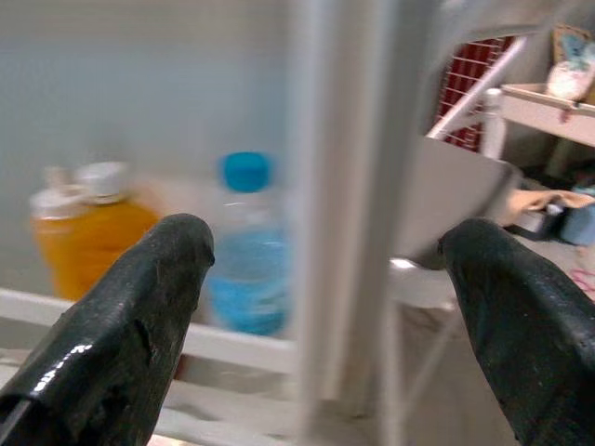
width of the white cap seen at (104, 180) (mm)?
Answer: 25 millimeters.
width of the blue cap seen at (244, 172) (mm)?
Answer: 30 millimeters.
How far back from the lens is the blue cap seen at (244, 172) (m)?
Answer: 0.221 meters.
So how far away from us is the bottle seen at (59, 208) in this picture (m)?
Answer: 0.246 meters.
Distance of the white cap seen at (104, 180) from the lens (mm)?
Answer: 252 millimeters.
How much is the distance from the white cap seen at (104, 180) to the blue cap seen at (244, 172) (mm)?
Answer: 104 millimeters.
